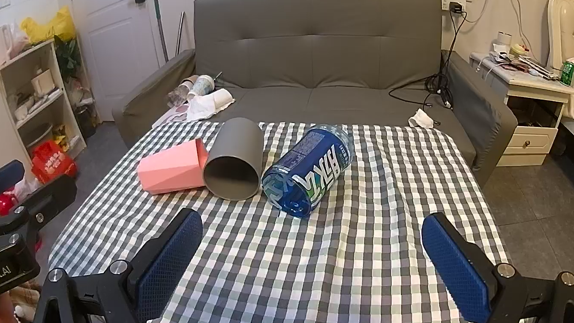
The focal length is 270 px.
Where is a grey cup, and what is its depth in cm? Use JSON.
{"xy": [233, 165], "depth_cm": 34.5}
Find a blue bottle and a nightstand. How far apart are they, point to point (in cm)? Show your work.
Blue bottle: pixel (295, 183), depth ≈ 25.9 cm
Nightstand: pixel (538, 131), depth ≈ 93.1 cm
Difference in the image plane ≈ 111.1 cm
Depth difference = 93.1 - 25.9 = 67.2 cm
Distance = √(difference in the image plane² + depth difference²) = √(111.1² + 67.2²) = 129.8 cm
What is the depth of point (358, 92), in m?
1.082
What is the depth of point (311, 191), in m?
0.264
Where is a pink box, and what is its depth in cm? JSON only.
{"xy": [174, 169], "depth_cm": 29.9}
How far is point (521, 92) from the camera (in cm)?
83.0
